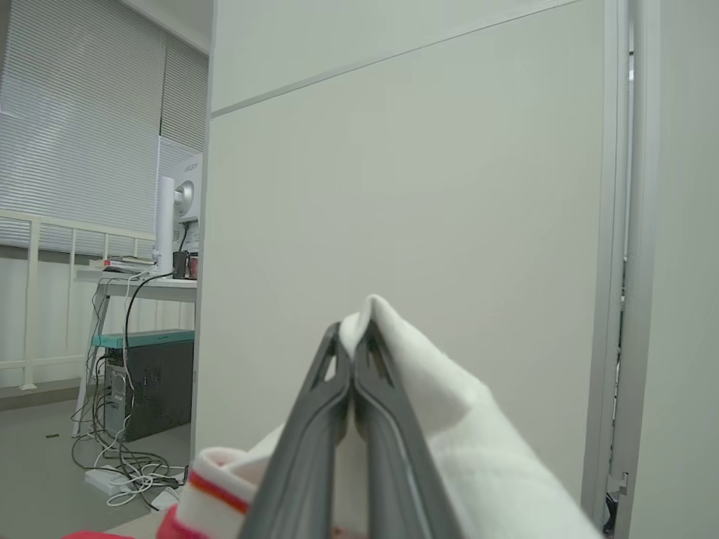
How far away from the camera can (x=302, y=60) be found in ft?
2.857

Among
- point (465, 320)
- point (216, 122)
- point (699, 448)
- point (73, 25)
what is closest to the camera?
point (699, 448)

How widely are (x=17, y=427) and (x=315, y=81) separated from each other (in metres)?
2.062

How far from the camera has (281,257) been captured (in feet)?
2.881

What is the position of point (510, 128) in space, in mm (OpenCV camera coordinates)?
(252, -236, 626)

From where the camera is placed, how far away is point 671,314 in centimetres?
49.2

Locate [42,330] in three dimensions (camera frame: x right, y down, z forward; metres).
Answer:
(-1.685, 0.325, 1.879)

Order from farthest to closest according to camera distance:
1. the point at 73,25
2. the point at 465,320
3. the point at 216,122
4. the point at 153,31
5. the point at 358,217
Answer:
the point at 153,31 > the point at 73,25 > the point at 216,122 > the point at 358,217 > the point at 465,320

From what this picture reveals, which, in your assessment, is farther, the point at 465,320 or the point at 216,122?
the point at 216,122

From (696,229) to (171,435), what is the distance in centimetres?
193.8

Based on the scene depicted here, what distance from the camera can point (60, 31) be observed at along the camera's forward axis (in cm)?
183.1

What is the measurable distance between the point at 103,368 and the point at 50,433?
0.494 meters

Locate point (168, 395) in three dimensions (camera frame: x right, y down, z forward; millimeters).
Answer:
(-841, 558, 1604)

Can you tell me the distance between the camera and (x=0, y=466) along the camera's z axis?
1317 mm

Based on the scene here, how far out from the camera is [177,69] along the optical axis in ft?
7.563

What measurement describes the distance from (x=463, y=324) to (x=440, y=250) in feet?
0.450

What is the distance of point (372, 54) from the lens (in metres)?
0.772

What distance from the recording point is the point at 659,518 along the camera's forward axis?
0.481 metres

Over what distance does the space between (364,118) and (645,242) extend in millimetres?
543

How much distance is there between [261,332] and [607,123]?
2.580 feet

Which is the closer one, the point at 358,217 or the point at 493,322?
the point at 493,322

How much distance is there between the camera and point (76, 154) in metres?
1.932

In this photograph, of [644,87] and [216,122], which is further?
[216,122]
